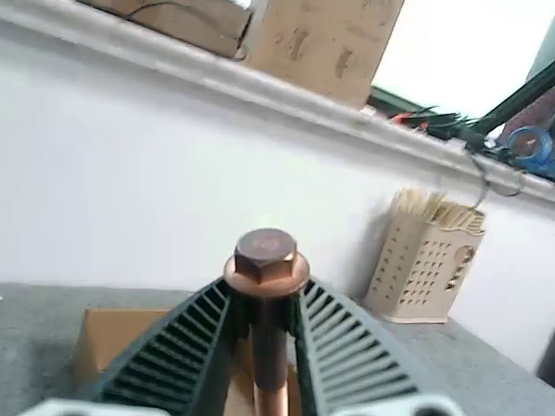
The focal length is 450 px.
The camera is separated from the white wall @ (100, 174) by 17.9 inches.
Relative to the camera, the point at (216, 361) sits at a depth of 3.9 inches.
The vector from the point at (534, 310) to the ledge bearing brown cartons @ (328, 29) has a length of 31.6 inches.
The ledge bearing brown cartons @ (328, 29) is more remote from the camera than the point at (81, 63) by 2.5 inches.
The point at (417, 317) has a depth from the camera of 27.9 inches.
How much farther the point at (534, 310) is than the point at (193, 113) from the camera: 19.0 inches.
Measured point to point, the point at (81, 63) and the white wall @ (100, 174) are 4.2 inches apart.
